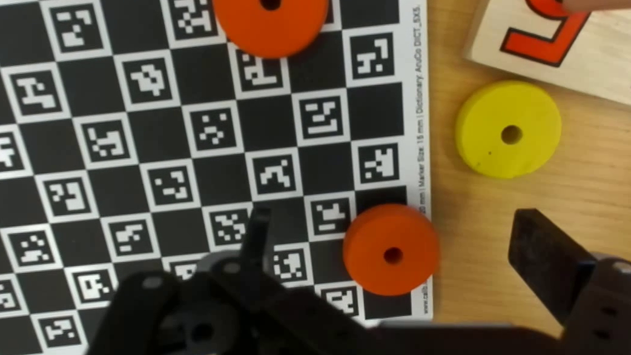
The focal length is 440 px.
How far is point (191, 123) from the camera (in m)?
0.16
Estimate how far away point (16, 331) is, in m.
0.19
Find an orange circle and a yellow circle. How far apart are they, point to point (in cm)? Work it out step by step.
Orange circle: pixel (380, 274), depth ≈ 17.2 cm
Yellow circle: pixel (484, 136), depth ≈ 16.2 cm
Gap in the image plane ≈ 6.4 cm
Depth gap = 17.2 - 16.2 = 1.0 cm
Straight-line distance = √(gap in the image plane² + depth gap²) = √(6.4² + 1.0²) = 6.5 cm
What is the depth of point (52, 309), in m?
0.18
